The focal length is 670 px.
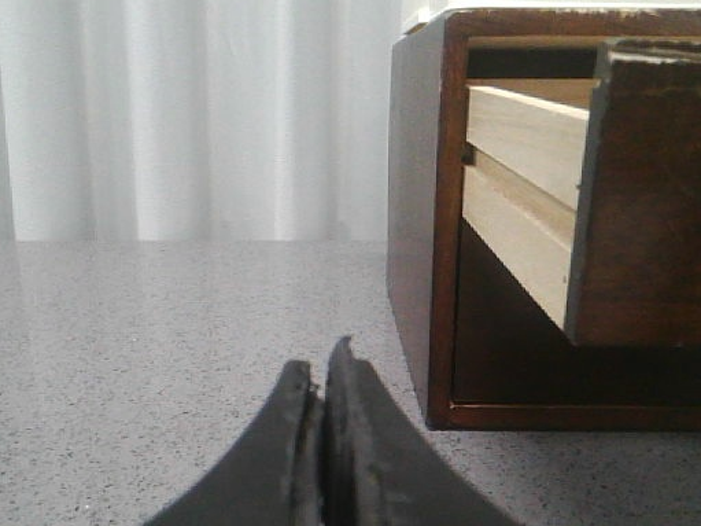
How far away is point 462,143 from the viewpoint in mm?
321

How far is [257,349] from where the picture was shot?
466mm

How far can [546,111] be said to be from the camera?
21.5 cm

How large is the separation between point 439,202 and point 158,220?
518mm

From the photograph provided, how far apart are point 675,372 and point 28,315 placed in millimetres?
459

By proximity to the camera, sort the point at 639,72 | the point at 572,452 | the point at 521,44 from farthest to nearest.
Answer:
1. the point at 572,452
2. the point at 521,44
3. the point at 639,72

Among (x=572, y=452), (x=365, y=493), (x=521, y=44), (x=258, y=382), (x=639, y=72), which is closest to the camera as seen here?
(x=365, y=493)

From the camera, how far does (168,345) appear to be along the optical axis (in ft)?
1.551

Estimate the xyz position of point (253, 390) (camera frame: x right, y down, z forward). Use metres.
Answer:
(-0.059, 0.077, 0.404)

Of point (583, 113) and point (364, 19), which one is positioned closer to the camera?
point (583, 113)

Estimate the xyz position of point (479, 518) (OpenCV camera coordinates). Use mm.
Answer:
(13, 25, 67)

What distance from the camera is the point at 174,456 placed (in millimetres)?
332

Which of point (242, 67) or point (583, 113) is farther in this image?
point (242, 67)

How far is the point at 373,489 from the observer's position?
73mm

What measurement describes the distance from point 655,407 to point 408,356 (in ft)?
0.476

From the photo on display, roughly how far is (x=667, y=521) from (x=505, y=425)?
0.089 metres

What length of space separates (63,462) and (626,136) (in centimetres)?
29.1

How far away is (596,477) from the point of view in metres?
0.319

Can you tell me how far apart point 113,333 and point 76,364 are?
0.058m

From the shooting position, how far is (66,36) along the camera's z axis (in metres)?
0.709

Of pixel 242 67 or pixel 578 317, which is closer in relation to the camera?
pixel 578 317

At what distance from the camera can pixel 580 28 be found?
0.305 meters

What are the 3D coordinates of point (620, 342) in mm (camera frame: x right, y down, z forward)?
(73, 21, 185)
